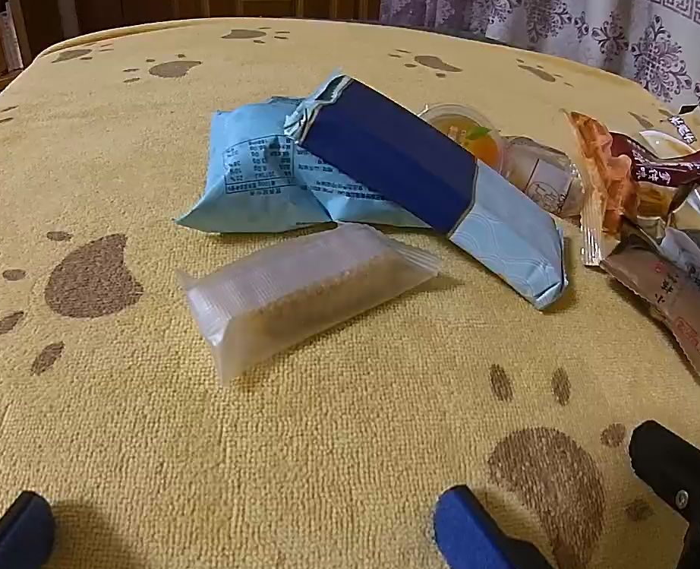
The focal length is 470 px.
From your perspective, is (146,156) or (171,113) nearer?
(146,156)

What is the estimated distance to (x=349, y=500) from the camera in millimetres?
110

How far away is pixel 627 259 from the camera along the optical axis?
7.33 inches

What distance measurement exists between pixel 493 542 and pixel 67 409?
11.8cm

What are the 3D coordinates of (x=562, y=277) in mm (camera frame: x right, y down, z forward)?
(83, -5, 168)

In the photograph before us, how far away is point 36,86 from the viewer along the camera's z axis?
302 millimetres

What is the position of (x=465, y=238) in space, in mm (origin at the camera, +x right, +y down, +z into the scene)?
(42, -17, 164)

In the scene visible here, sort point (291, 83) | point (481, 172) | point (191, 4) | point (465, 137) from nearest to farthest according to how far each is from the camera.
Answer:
point (481, 172) → point (465, 137) → point (291, 83) → point (191, 4)

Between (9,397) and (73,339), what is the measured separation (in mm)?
29

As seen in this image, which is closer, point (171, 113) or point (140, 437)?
point (140, 437)

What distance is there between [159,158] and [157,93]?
0.326ft

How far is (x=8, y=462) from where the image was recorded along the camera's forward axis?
9.6 cm

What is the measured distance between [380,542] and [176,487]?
0.177ft

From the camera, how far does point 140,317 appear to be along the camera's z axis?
14.2 cm

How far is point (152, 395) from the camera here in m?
0.122

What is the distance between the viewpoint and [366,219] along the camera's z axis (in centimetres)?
17.8

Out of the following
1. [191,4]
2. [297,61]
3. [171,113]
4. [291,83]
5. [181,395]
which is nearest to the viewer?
[181,395]

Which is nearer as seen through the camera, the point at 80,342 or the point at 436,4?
the point at 80,342

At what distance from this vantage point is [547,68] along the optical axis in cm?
47.9

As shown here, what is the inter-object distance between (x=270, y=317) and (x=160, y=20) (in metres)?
1.270

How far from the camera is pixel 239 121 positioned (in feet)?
0.565

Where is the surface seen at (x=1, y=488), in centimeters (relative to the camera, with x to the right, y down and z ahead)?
(-9.2, 5.3, 9.0)

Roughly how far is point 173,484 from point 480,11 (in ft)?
3.165
